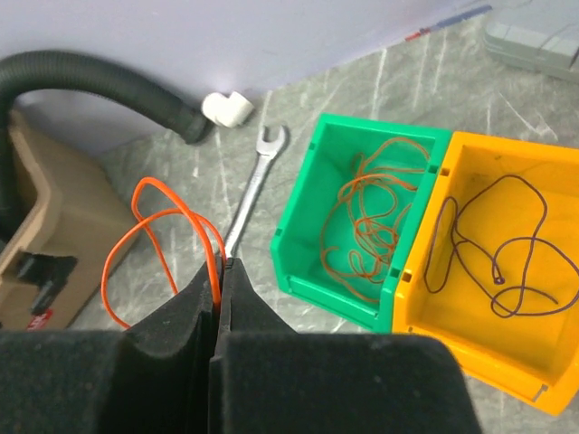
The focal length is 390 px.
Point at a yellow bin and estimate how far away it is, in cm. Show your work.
Location: (521, 330)
Edge pixels: (478, 378), (563, 147)
Apparent size = sqrt((563 - 478)^2 + (378 - 147)^2) = 246 px
Physical size ≈ 18.0 cm
Distance from the camera = focal length * physical size / apparent size = 390 * 18.0 / 246 = 28.5 cm
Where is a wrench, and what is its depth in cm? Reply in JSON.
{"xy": [268, 148], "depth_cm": 49.8}
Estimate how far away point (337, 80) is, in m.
0.475
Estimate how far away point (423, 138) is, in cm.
32.5
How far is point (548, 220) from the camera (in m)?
0.325
